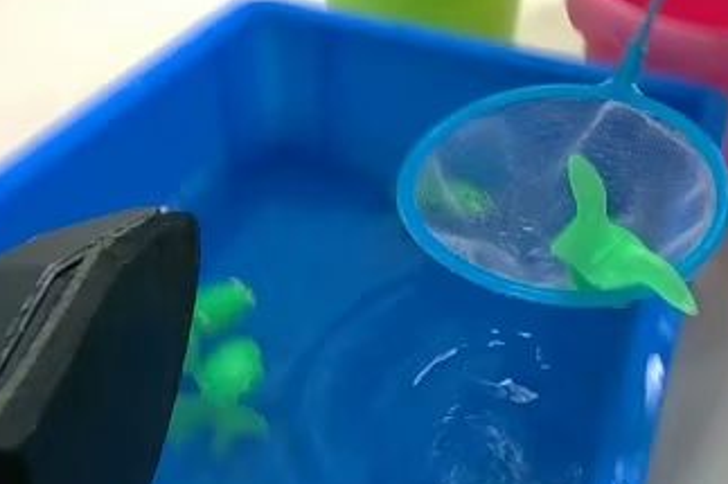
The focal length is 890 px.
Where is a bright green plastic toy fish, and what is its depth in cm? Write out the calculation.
Pixel: (607, 260)
Edge pixels: (574, 281), (633, 235)
Apparent span = √((633 - 574)² + (281 - 235)²) = 75 px
Physical span ≈ 1.5 cm
Distance = focal length · physical span / apparent span = 890 · 1.5 / 75 = 17.8 cm
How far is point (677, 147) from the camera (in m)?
0.195
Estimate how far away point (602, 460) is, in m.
0.170
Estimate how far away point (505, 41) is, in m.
0.384
